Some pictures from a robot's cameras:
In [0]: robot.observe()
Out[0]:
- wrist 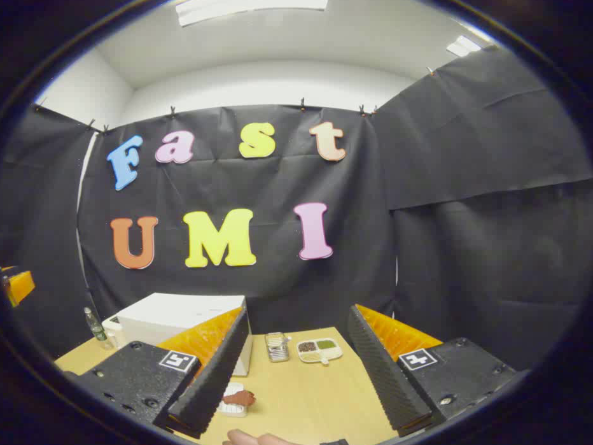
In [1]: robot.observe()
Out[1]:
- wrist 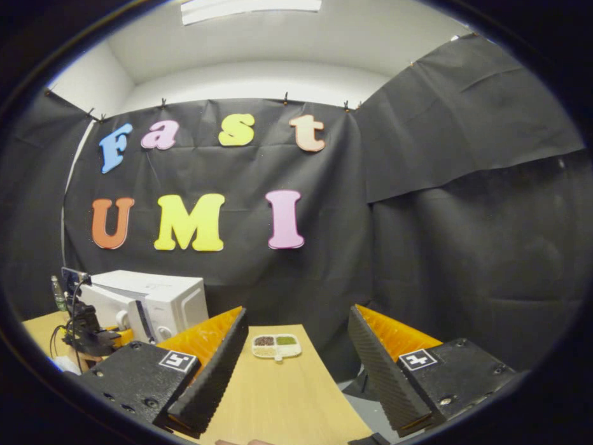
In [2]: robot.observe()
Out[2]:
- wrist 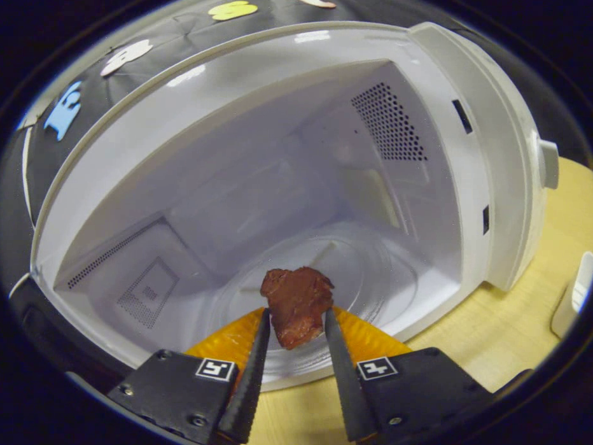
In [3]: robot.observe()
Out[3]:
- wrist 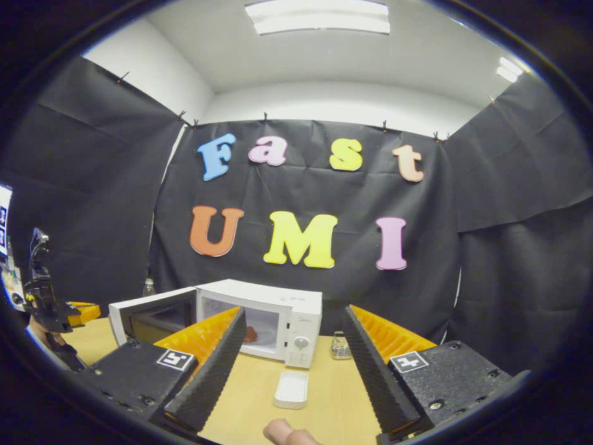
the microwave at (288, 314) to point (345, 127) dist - 1.252m.
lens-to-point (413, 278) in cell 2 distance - 0.157m.
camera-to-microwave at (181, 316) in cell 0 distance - 0.498m.
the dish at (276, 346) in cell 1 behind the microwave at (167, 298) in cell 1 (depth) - 0.157m.
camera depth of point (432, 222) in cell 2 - 0.129m.
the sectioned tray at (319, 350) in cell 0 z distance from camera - 0.640m.
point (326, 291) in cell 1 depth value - 0.944m.
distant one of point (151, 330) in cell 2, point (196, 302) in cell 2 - Point (196, 302) in cell 2.
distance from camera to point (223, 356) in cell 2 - 0.069m.
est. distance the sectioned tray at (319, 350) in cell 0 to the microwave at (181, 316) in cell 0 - 0.525m.
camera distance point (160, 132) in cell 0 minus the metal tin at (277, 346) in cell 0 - 0.267m.
